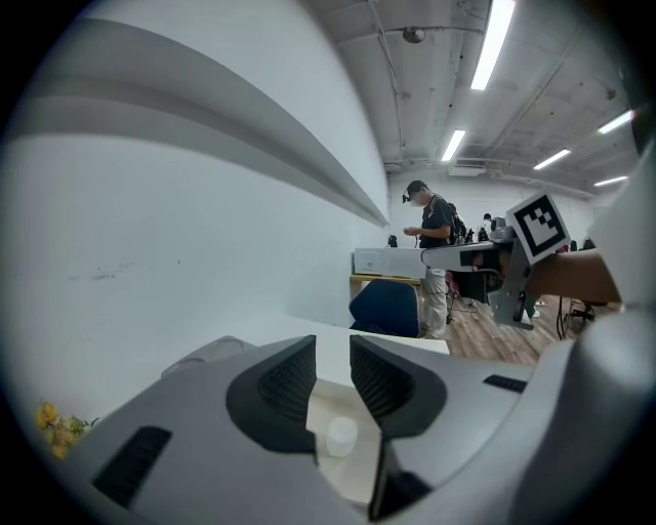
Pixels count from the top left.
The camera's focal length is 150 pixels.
The nearer to the camera, of the spot at (302, 147) and the spot at (293, 348), is the spot at (293, 348).
The estimated distance from the spot at (403, 128) to the spot at (319, 344) is 3707 mm.
Between the spot at (401, 323) and the spot at (281, 265), the greater distance from the camera belongs to the spot at (401, 323).
The camera sees the spot at (293, 315) at a depth of 679 mm.
